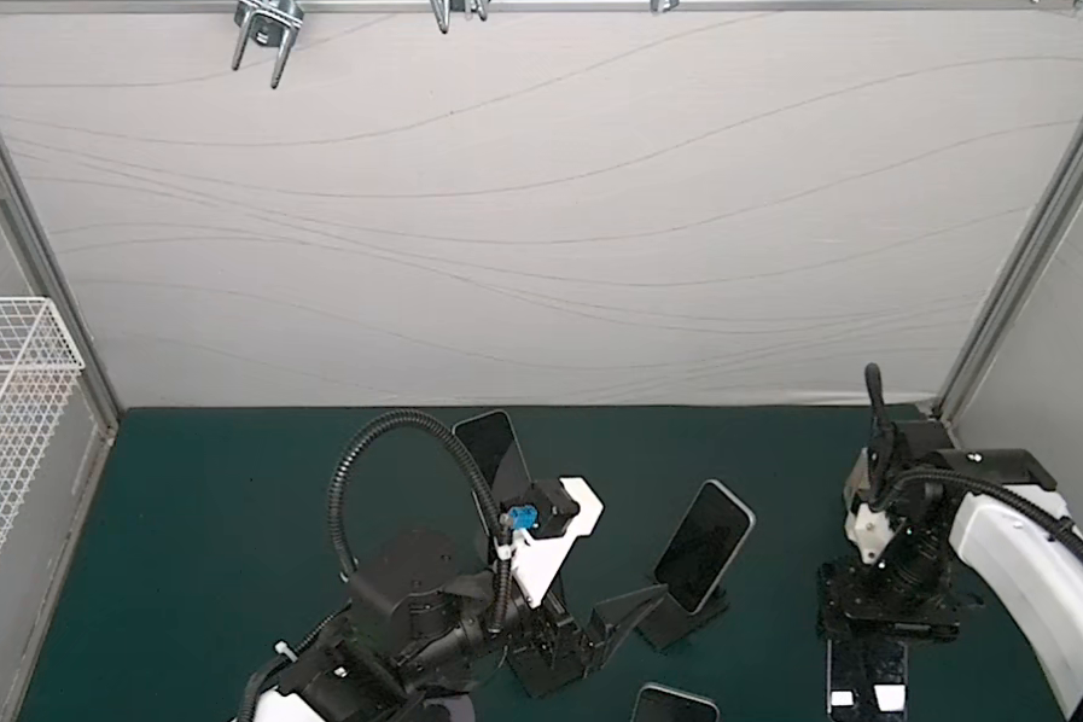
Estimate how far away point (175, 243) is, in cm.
105.5
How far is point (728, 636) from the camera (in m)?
1.019
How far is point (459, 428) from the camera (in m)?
1.017
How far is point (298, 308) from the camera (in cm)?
114.0
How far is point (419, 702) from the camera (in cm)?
58.6
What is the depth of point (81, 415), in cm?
123.2
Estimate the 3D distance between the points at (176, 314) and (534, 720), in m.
0.687
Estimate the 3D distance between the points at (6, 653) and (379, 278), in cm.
62.6
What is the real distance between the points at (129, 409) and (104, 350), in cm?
9.7
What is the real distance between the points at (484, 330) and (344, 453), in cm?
69.1
